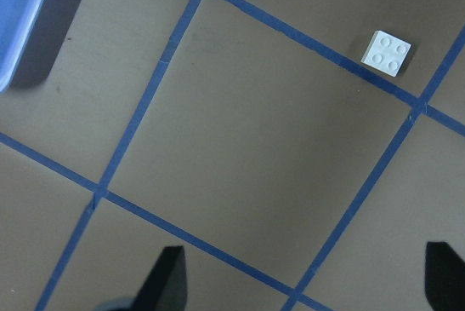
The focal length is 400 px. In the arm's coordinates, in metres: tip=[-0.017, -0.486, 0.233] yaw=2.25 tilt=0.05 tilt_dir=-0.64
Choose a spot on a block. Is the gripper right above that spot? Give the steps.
Block: pixel (386, 53)
Spot straight below the gripper: (297, 139)
Offset right in the image ≈ 0.082 m
Offset up in the image ≈ 0.082 m
Image right, in the arm's axes = (cos(yaw), sin(yaw)) = (cos(2.25), sin(2.25)) = (-0.628, 0.778)
Image up, in the arm's axes = (-sin(yaw), cos(yaw)) = (-0.778, -0.628)
Move = offset right · image right + offset up · image up = 0.082 · (-0.628, 0.778) + 0.082 · (-0.778, -0.628) = (-0.115, 0.012) m
Goal = tip + move = (-0.017, -0.486) + (-0.115, 0.012) = (-0.132, -0.474) m
Length of the move = √((-0.115)² + 0.012²) = 0.116 m
Lined up (within 0.02 m)? 0.116 ≥ 0.02, so no
